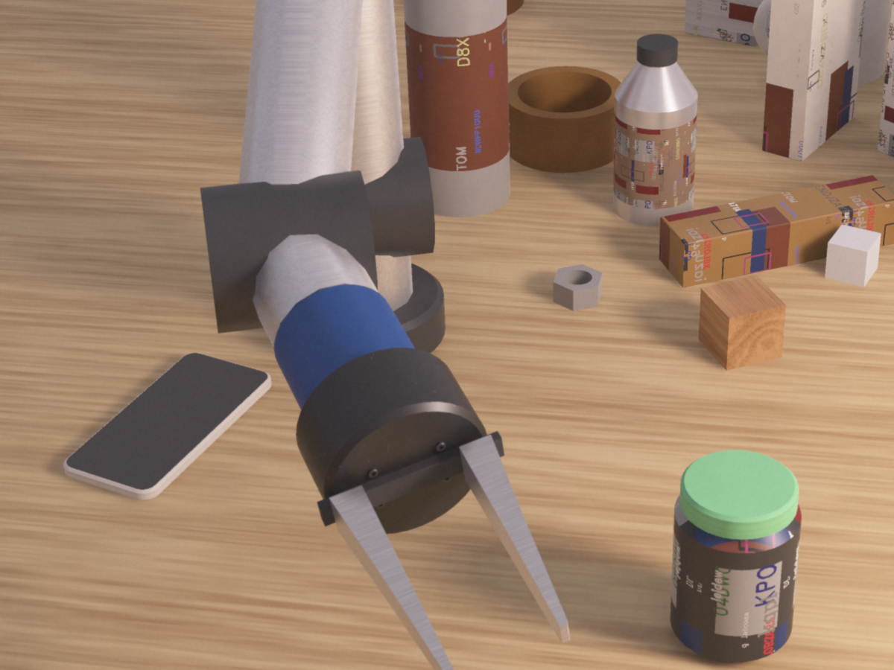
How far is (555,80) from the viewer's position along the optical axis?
153.5 centimetres

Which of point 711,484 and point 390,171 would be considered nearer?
point 711,484

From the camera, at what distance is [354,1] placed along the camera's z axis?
1041 mm

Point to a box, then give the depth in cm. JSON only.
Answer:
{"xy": [771, 230], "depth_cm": 133.1}

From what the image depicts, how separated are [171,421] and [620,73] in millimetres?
615

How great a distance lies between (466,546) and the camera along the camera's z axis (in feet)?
3.611

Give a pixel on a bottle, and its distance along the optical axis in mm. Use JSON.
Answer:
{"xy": [654, 135], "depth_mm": 1367}

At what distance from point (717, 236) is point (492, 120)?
197mm

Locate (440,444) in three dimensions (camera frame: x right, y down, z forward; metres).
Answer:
(-0.003, 0.051, 0.865)

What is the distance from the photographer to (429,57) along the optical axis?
1.364 m

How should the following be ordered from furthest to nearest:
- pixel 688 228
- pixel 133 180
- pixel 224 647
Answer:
pixel 133 180, pixel 688 228, pixel 224 647

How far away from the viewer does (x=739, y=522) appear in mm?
952

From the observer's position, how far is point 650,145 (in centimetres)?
137.2

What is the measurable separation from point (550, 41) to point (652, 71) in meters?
0.353

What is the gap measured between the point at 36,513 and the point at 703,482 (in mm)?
421

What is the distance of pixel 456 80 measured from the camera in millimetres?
1368

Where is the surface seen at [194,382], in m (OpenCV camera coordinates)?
(-0.168, 0.032, 1.241)

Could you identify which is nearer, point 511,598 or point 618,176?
point 511,598

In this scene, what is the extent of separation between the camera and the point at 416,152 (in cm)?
121.3
